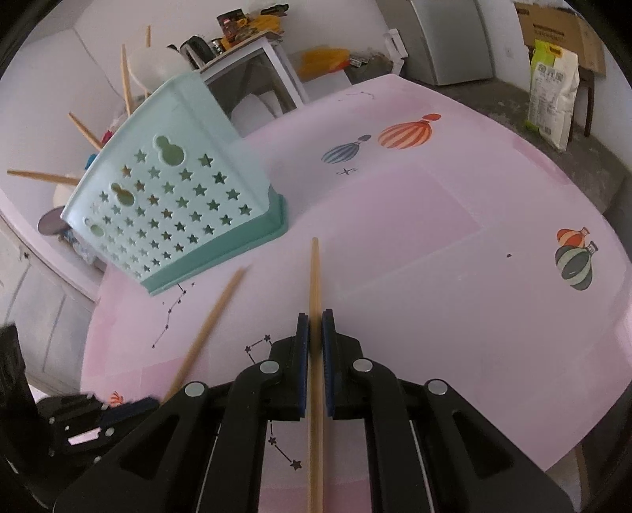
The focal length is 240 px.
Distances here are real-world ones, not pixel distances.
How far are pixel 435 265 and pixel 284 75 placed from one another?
3.201 feet

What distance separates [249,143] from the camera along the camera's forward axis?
15.39 inches

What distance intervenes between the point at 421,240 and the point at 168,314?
22.2 centimetres

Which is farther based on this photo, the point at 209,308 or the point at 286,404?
the point at 209,308

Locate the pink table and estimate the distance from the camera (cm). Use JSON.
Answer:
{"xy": [435, 245], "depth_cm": 13.0}

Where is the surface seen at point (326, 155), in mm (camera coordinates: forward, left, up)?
(245, -15, 114)

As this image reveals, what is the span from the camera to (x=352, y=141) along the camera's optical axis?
0.797ft

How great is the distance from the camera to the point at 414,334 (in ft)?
0.351

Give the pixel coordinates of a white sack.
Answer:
[553,99]

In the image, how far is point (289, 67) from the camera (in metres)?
1.067

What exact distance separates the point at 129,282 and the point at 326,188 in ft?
1.034

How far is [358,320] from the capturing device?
0.124 metres

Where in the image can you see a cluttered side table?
[245, 43]

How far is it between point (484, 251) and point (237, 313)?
0.164 meters

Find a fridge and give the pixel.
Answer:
(450, 40)

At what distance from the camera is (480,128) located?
0.177 m

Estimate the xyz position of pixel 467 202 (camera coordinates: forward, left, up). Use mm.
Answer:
(136, -104, 39)

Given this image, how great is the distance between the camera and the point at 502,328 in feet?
0.284

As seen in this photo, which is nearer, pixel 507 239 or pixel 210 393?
pixel 210 393

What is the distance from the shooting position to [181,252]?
0.637ft

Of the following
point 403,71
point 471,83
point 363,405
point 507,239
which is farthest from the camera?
point 403,71
